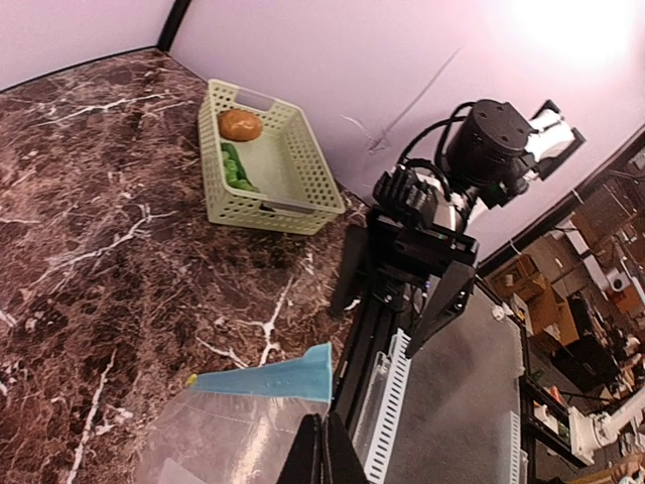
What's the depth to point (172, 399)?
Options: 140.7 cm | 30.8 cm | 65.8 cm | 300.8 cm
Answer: 30.8 cm
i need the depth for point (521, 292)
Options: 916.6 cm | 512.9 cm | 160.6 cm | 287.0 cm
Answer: 287.0 cm
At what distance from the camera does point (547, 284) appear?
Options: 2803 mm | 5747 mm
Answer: 2803 mm
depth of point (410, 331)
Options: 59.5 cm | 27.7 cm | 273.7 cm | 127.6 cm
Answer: 59.5 cm
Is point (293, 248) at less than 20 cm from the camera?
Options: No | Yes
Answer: No
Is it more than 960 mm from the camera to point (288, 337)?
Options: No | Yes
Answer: No
